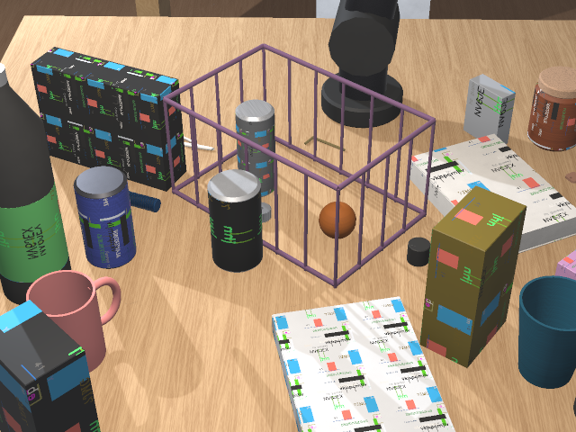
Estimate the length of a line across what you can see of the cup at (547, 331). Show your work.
Actual size: about 12.7 cm
Edge pixels: (547, 275), (547, 388)
Apparent size = 388 - 275 = 113 px
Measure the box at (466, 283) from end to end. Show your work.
Actual size: about 20.4 cm
Edge pixels: (453, 361), (484, 189)
Apparent size = sqrt((484 - 453)^2 + (361 - 189)^2) = 175 px
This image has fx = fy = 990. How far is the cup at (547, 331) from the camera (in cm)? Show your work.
Depth = focal length * actual size / apparent size = 990 * 12.7 / 113 = 111.3 cm
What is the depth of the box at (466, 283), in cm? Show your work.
Depth = focal length * actual size / apparent size = 990 * 20.4 / 175 = 115.4 cm
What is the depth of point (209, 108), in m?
1.577
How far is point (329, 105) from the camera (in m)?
1.532
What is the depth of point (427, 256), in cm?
127.1
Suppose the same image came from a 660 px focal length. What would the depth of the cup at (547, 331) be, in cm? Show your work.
Depth = focal length * actual size / apparent size = 660 * 12.7 / 113 = 74.2 cm
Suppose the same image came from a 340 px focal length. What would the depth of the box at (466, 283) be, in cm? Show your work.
Depth = focal length * actual size / apparent size = 340 * 20.4 / 175 = 39.6 cm
